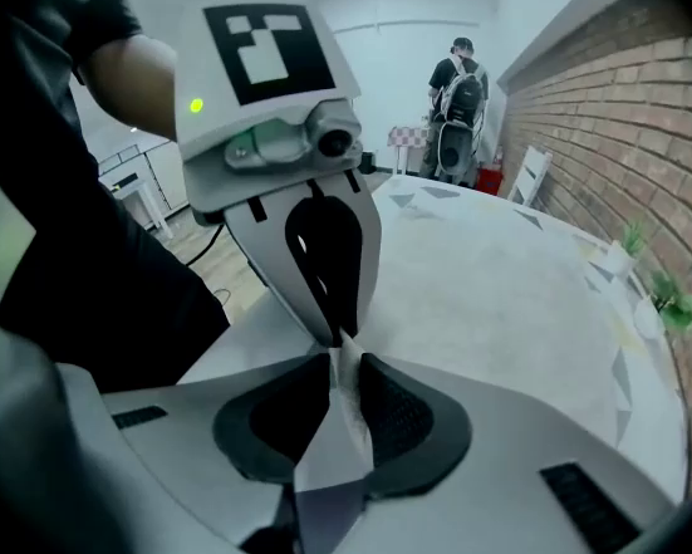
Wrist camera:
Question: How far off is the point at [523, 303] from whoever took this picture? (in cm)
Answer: 15.5

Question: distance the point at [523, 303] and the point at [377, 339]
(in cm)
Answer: 16.1

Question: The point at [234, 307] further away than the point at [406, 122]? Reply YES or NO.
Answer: NO

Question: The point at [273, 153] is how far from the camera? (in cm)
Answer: 9.2

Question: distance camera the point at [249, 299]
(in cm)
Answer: 115.0

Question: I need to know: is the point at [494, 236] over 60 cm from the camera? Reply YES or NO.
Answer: NO

